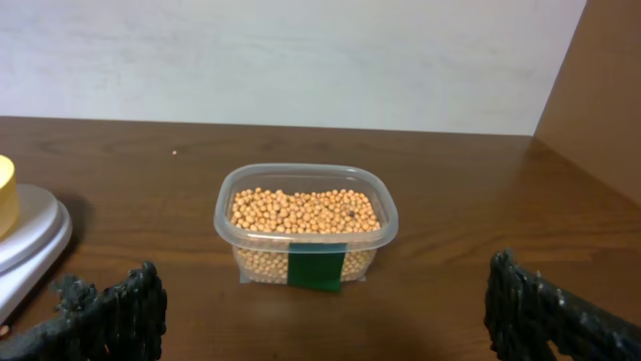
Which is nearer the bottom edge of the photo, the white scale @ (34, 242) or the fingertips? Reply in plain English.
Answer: The fingertips are nearer the bottom of the photo than the white scale @ (34, 242).
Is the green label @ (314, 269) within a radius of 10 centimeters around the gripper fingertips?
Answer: no
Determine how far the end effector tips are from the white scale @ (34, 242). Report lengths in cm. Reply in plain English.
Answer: From the end effector fingertips to the white scale @ (34, 242) it is 29.8 centimeters.
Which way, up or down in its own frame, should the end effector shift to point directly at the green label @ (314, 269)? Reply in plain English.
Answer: To aim directly at the green label @ (314, 269), the end effector must shift, in its own frame, down.
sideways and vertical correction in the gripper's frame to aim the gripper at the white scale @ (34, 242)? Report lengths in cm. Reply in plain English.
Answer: The alignment correction needed for the white scale @ (34, 242) in gripper coordinates is 24.0 centimeters to the left and 9.1 centimeters down.
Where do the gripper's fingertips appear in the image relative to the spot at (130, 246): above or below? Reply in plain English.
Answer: In the image, the gripper's fingertips are below the spot at (130, 246).
